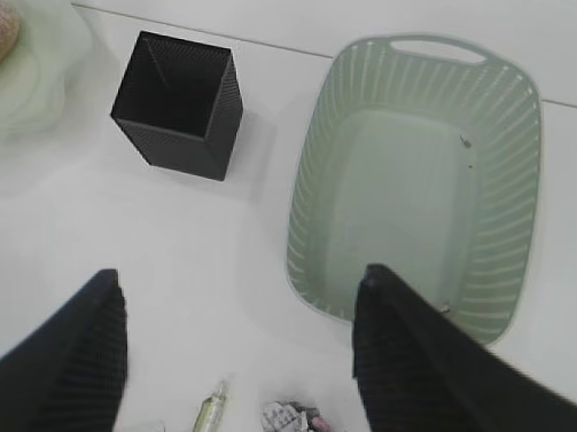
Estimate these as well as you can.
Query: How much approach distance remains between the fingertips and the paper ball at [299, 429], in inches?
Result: 7.8in
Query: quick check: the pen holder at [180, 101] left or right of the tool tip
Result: Left
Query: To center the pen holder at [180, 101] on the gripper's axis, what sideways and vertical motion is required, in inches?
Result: Left 1.7in, then down 3.4in
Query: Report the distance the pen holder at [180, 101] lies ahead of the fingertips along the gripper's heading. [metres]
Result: 0.393m
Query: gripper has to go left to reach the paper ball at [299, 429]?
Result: No
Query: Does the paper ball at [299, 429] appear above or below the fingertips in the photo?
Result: Below
